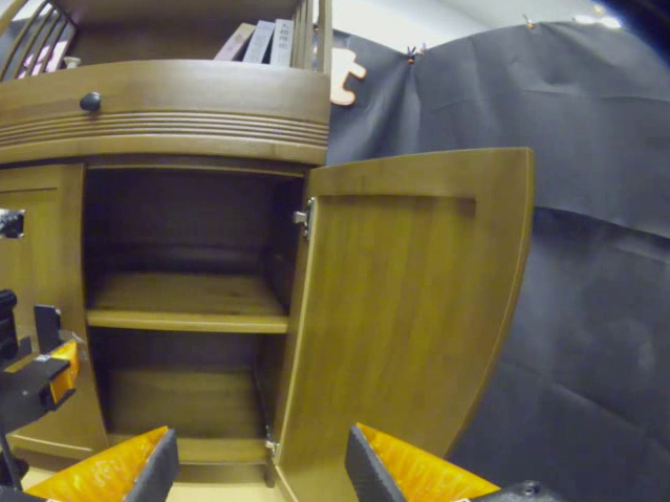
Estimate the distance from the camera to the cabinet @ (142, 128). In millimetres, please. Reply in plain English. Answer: Looking through the camera, the cabinet @ (142, 128) is about 307 mm away.
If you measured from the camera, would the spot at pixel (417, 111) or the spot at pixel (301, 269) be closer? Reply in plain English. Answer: Of the spot at pixel (417, 111) and the spot at pixel (301, 269), nearest the camera position is the spot at pixel (301, 269).
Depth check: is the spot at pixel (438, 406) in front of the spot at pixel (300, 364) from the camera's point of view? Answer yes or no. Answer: yes
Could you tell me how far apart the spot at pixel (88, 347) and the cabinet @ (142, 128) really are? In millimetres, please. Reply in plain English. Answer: From the spot at pixel (88, 347) to the cabinet @ (142, 128) it is 313 mm.
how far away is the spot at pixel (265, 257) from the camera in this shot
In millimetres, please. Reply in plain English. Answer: The camera sees the spot at pixel (265, 257) at a depth of 713 mm.
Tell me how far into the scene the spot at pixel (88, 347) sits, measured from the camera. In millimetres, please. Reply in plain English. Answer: By my estimate, the spot at pixel (88, 347) is 316 mm from the camera.
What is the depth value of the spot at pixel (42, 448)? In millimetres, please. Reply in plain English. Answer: Measured from the camera, the spot at pixel (42, 448) is 285 mm away.
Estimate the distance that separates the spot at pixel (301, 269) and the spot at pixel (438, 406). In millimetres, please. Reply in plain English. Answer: The segment joining the spot at pixel (301, 269) and the spot at pixel (438, 406) has a length of 248 mm.
